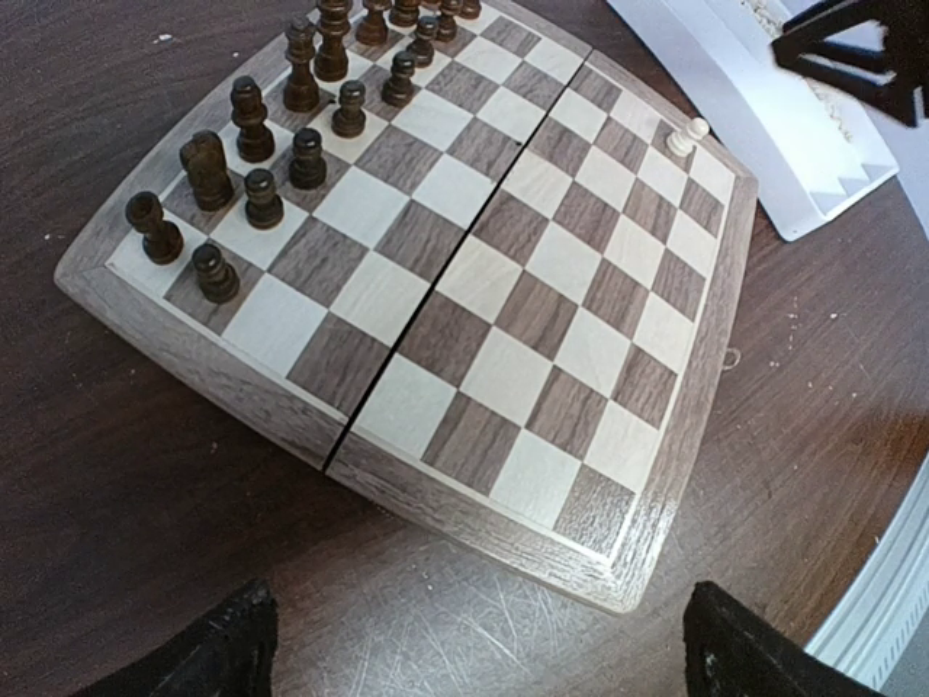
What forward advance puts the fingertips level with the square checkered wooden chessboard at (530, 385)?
Still 11.2 centimeters.

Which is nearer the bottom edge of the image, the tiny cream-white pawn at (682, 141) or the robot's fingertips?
The robot's fingertips are closer to the bottom edge than the tiny cream-white pawn at (682, 141).

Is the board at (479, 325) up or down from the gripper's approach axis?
In gripper coordinates, the vertical direction toward the board at (479, 325) is up.

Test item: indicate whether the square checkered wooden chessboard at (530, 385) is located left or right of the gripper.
For the square checkered wooden chessboard at (530, 385), it's right.

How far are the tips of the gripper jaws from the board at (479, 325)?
Roughly 12.2 centimeters.

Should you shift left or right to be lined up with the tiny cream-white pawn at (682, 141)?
The answer is right.

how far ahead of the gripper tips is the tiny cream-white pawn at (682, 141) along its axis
22.2 centimeters along the approach axis.

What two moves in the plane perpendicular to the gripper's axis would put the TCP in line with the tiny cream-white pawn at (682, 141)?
To line the gripper up with the tiny cream-white pawn at (682, 141) in its own frame, it should move 11.8 centimeters right and 10.2 centimeters up.

